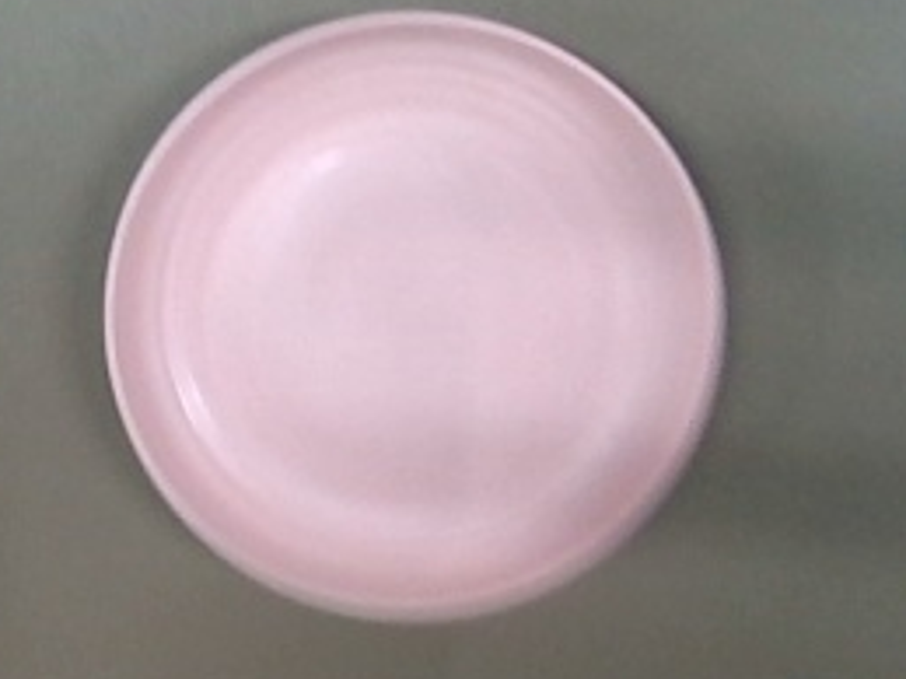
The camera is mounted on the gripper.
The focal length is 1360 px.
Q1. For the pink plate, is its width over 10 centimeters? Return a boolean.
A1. True

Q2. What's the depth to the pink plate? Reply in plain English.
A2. The distance from the camera to the pink plate is 45.8 centimeters.

